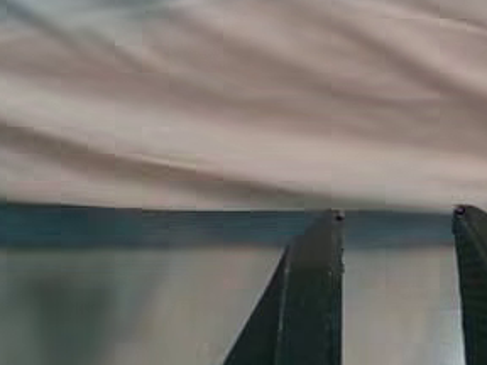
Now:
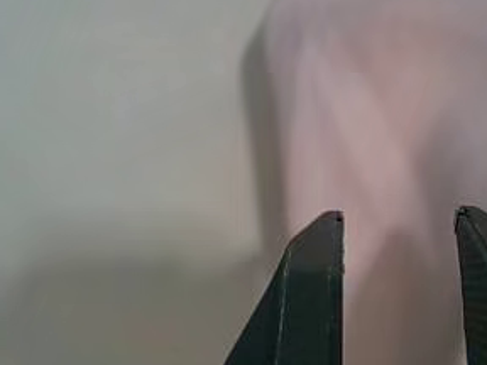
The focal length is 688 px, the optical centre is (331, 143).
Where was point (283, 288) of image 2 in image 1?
on the gripper
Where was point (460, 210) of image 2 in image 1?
on the gripper
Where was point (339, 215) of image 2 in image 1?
on the gripper
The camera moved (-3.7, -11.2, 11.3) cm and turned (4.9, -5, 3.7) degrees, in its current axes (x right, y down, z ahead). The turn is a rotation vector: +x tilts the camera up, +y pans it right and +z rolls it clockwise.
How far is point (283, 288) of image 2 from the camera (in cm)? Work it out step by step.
Match in image 1: it moves with the camera, so can't triangulate
Depth ~ 8.5 cm
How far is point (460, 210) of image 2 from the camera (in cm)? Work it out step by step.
Match in image 1: it moves with the camera, so can't triangulate
Depth ~ 10.7 cm
